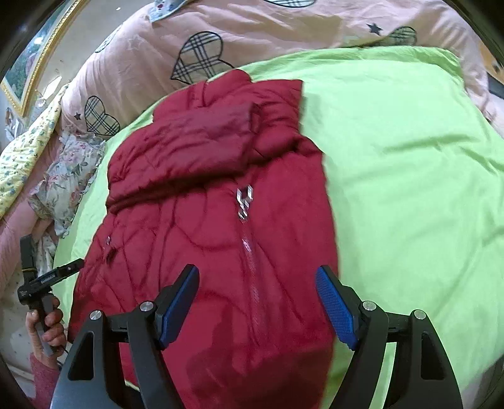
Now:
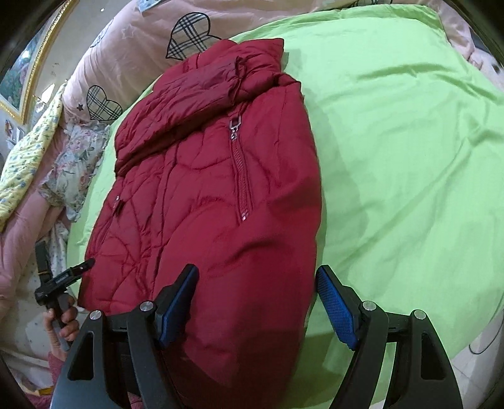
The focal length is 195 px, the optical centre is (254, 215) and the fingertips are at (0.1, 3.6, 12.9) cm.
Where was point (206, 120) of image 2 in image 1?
[211, 178]
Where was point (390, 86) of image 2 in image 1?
[416, 166]
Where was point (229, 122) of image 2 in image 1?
[237, 192]
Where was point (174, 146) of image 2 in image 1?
[172, 200]
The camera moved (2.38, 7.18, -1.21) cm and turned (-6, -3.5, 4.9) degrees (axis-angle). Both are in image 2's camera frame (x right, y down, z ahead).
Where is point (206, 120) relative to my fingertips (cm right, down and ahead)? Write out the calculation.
Same point in image 1: (211, 178)
Lens distortion: too large to triangulate
Estimated depth ≈ 26.0 cm
Right of the camera ≈ -7.1 cm
Down from the camera ≈ -14.3 cm
Offset = (right, down, depth) - fingertips = (-7.1, -14.3, 26.0) - (0.1, 3.6, 12.9) = (-7.2, -17.9, 13.1) cm
Between the fingers? no
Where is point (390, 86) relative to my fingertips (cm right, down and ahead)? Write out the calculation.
Same point in image 1: (416, 166)
Lens distortion: too large to triangulate
Estimated depth ≈ 16.1 cm
Right of the camera ≈ 17.4 cm
Down from the camera ≈ -16.4 cm
Offset = (right, down, depth) - fingertips = (17.4, -16.4, 16.1) - (0.1, 3.6, 12.9) = (17.3, -20.0, 3.2) cm
Between the fingers? no
